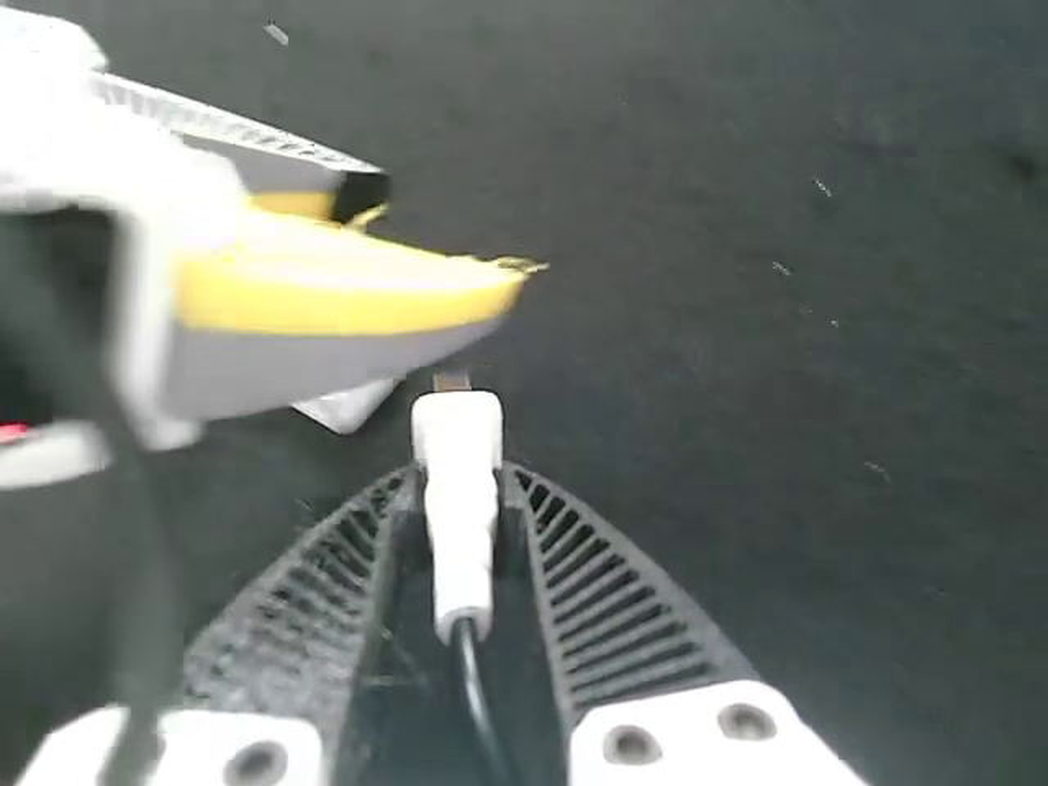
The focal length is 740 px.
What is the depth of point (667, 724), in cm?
7.6
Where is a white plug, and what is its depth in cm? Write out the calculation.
Position in the image: (457, 488)
Opposite edges: (456, 390), (456, 621)
Span in the image = 621 - 390 = 231 px
Physical span: about 3.8 cm
Depth = focal length * physical span / span in the image = 740 * 3.8 / 231 = 12.2 cm
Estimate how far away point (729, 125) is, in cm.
26.6
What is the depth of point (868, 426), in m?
0.195
